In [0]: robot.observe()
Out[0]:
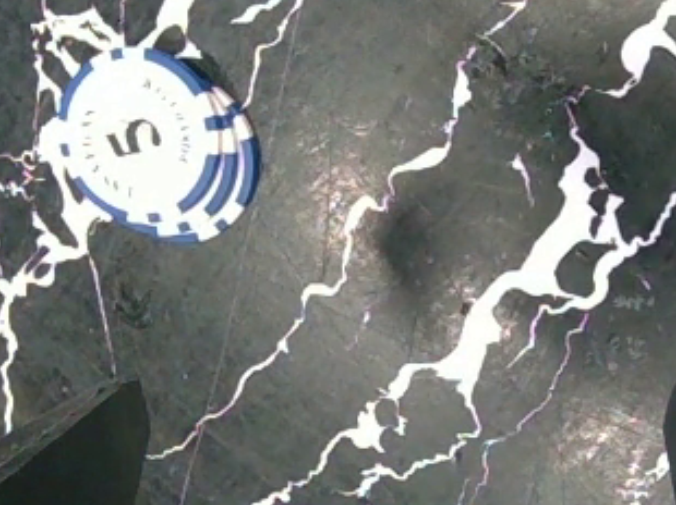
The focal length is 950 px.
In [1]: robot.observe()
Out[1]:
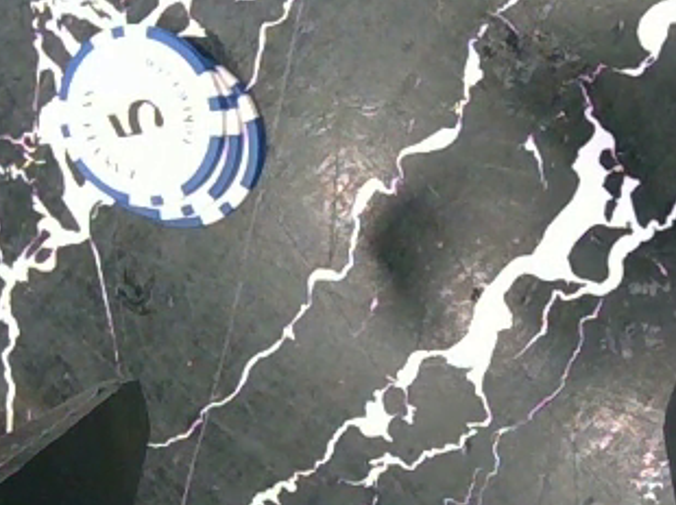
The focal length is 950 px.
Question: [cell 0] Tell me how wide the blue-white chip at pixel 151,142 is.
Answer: 0.042 m

